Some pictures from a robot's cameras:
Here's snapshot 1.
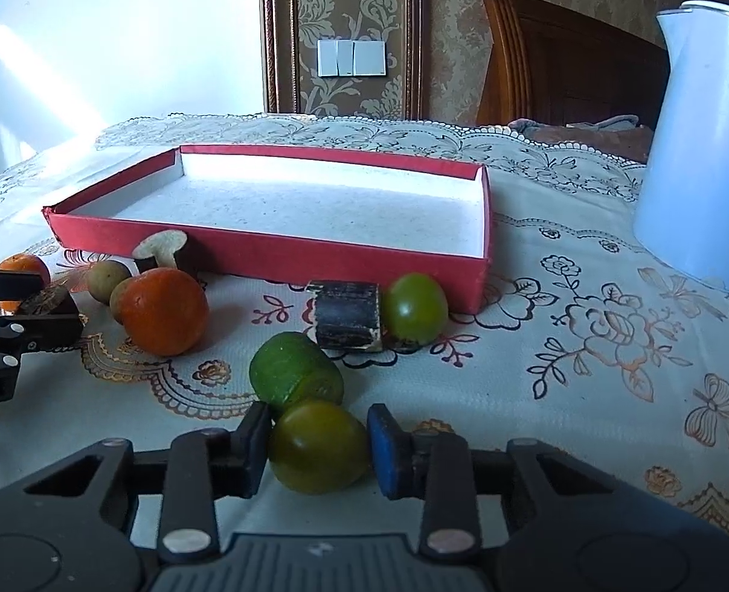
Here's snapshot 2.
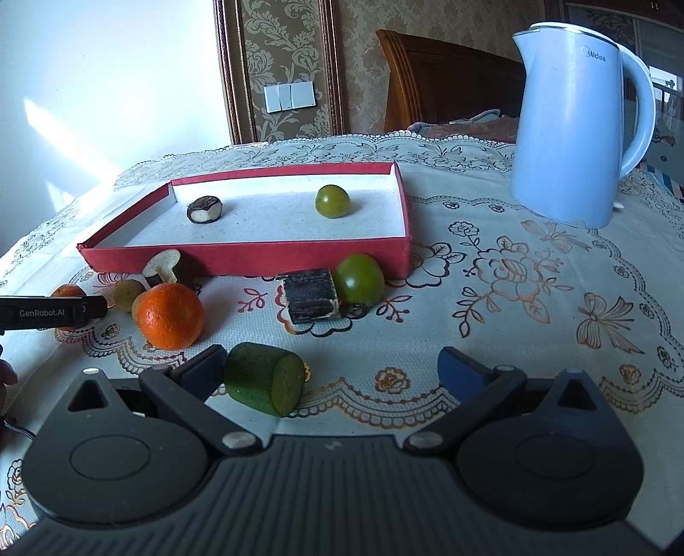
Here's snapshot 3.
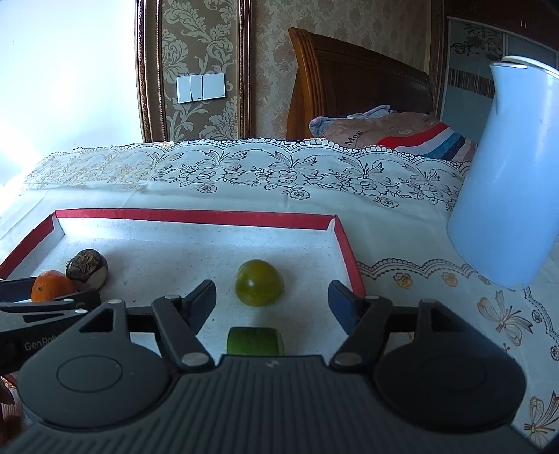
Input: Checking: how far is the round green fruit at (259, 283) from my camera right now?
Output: 6.7in.
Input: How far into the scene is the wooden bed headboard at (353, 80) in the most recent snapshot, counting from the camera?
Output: 44.1in.
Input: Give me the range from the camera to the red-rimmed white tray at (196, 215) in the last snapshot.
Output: 9.1in.
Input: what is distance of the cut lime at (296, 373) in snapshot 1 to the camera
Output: 5.8in.
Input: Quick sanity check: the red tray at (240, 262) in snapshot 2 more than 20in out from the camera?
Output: No.
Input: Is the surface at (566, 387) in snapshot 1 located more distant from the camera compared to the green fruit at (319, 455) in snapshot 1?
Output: Yes.
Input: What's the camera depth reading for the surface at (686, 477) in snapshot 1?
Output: 5.9in.
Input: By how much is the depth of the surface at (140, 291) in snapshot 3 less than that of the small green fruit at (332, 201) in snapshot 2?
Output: 4.4in.
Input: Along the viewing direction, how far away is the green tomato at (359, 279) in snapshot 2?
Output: 7.5in.
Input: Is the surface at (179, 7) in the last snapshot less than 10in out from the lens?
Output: No.
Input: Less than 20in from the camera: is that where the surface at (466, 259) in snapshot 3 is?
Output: Yes.
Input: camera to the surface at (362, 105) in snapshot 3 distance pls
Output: 47.5in.
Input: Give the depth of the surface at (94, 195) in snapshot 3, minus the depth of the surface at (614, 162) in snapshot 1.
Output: -9.1in.
